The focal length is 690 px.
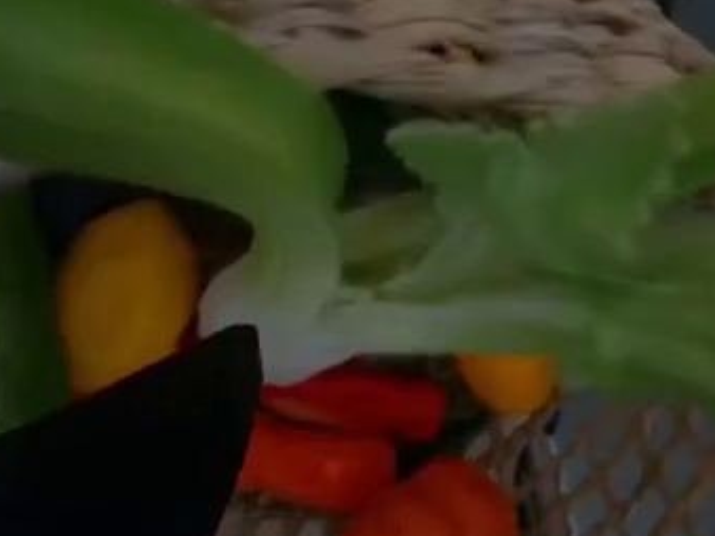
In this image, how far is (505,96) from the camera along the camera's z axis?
0.374 ft

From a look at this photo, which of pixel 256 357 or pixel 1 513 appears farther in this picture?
pixel 256 357

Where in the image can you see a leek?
(614, 283)

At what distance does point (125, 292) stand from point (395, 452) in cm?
15.3

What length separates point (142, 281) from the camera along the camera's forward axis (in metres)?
0.265

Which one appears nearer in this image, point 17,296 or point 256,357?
point 256,357

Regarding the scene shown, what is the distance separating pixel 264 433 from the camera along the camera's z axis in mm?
322

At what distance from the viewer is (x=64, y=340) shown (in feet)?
0.833

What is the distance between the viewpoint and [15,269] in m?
0.233

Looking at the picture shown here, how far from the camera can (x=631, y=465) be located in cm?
31.6

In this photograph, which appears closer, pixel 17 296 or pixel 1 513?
pixel 1 513

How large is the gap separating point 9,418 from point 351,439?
0.145 metres

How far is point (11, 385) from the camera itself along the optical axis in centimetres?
23.3

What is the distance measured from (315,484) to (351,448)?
0.023 metres

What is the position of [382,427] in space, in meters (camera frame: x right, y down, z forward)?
(0.013, 0.077, 0.336)

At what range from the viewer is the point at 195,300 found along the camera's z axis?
0.919 feet

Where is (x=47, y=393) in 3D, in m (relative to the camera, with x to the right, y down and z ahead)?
(-0.101, 0.041, 0.242)

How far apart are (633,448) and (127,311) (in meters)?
0.233
